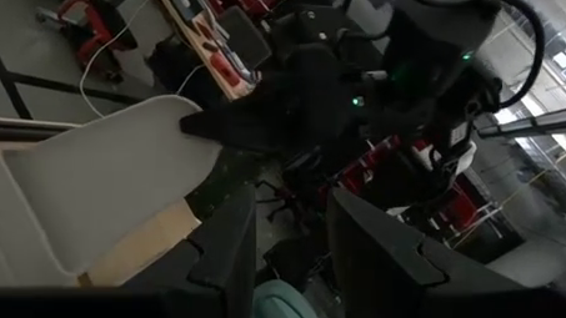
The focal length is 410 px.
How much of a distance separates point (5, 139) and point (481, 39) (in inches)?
21.80

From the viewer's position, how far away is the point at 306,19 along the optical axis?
1.044ft

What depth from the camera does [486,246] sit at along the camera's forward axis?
4.603m

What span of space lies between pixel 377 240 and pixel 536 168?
5096 millimetres

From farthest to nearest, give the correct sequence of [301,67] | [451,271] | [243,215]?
[301,67], [243,215], [451,271]

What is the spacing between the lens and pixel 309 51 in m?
0.257

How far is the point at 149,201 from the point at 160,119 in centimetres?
6.4

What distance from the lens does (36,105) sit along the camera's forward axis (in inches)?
79.23

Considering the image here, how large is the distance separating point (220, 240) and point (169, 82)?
2.735 metres

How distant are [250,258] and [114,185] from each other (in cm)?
24.7

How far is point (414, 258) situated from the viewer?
0.069m

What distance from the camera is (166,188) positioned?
31.2cm

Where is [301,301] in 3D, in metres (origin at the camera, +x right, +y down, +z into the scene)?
(0.020, 0.161, 0.468)

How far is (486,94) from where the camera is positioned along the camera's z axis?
0.347 m

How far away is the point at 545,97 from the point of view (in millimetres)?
3609

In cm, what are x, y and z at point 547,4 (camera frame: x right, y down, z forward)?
(206.1, -121.3, 321.9)

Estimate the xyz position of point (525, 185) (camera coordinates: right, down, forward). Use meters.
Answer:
(2.584, 0.275, 4.512)

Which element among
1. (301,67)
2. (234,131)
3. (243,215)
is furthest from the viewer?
(234,131)

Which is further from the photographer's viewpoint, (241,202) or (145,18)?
(145,18)

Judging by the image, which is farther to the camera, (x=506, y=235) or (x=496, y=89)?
(x=506, y=235)

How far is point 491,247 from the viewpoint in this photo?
15.088 feet

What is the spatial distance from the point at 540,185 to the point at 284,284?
4.866 m

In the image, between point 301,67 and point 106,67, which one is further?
point 106,67
